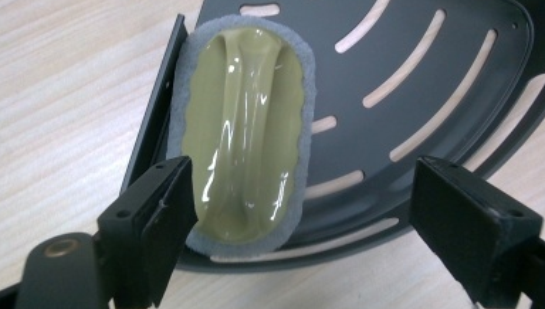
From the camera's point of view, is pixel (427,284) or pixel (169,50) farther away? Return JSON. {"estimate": "pixel (427,284)"}
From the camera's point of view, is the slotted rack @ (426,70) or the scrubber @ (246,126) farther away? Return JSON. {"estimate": "slotted rack"}
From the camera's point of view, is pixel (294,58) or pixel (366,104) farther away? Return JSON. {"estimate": "pixel (366,104)"}
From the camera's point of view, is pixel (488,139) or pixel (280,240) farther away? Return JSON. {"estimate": "pixel (488,139)"}
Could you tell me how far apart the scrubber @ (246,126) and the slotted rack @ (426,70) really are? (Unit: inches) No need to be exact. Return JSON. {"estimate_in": 5}
